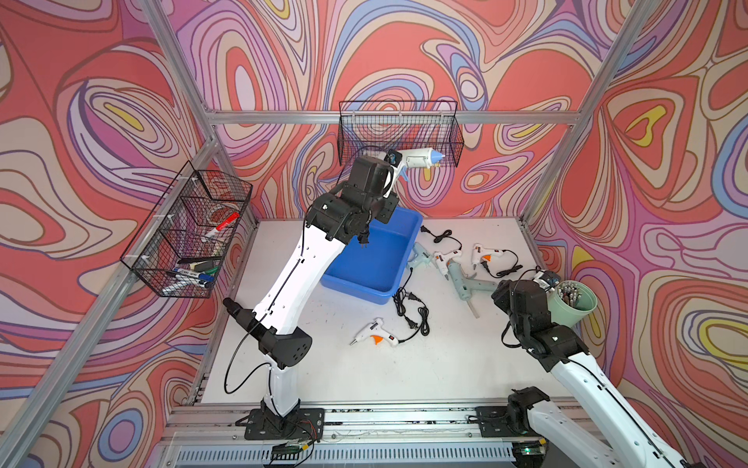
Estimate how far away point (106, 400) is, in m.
0.59
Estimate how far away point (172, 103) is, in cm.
78.3
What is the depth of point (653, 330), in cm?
69.2
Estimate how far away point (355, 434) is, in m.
0.74
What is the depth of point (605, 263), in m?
0.83
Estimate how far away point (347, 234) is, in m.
0.47
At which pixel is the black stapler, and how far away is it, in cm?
(231, 306), 92.6 cm
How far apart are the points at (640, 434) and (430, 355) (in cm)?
50.5
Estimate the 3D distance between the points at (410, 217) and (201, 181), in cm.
69.2
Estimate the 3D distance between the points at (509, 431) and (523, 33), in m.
1.05
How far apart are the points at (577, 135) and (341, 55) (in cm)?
79.9
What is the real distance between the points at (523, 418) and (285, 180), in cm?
105.8
